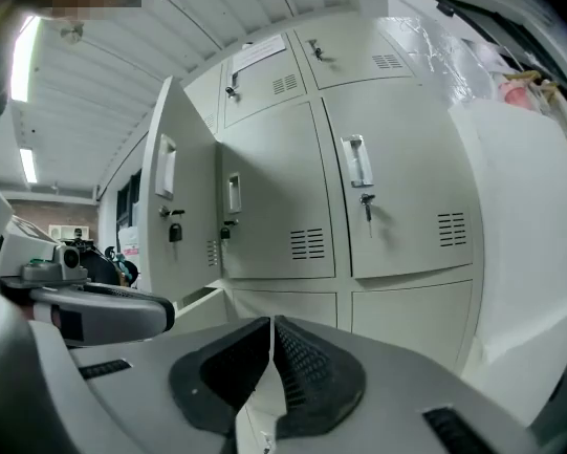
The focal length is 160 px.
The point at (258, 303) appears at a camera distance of 352 millimeters.
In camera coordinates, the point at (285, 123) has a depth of 352 millimeters.
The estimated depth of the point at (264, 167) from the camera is 364 millimeters.
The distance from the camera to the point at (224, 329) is 78 millimeters.
